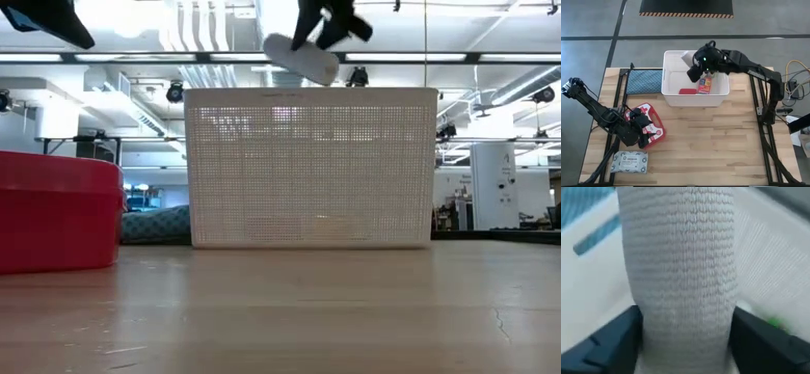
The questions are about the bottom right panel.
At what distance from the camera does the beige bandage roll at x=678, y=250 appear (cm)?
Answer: Roughly 8.6 centimeters from the viewpoint.
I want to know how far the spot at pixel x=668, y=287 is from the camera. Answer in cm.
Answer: Its depth is about 8.9 centimeters.
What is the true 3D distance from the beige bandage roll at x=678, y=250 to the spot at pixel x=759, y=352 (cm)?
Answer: I get 4.3 centimeters.
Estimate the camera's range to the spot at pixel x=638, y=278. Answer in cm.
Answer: About 9.4 centimeters.
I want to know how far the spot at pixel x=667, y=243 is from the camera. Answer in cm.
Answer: It's 8.6 centimeters away.
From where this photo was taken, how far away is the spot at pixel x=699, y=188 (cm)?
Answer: I'd estimate 8.5 centimeters.
